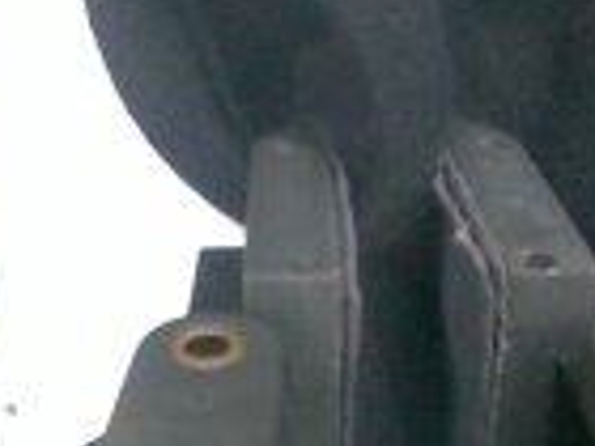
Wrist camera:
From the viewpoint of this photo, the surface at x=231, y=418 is 0.06 meters away.
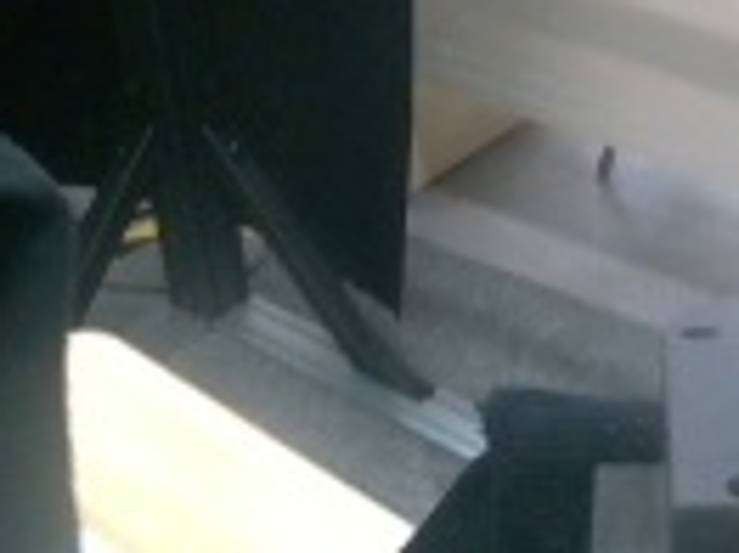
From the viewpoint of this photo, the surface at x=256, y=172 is 1.64 meters away.
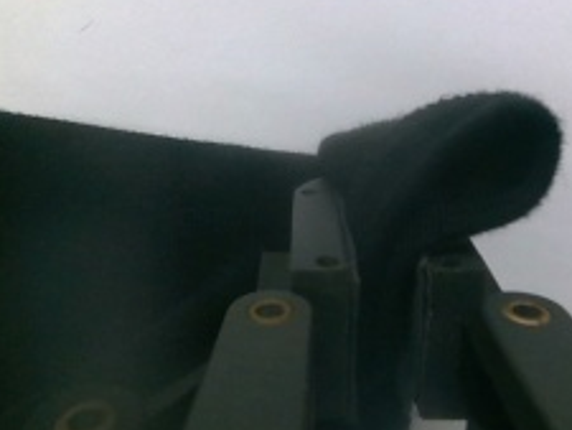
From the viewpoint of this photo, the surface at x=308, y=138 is 0.17 meters away.
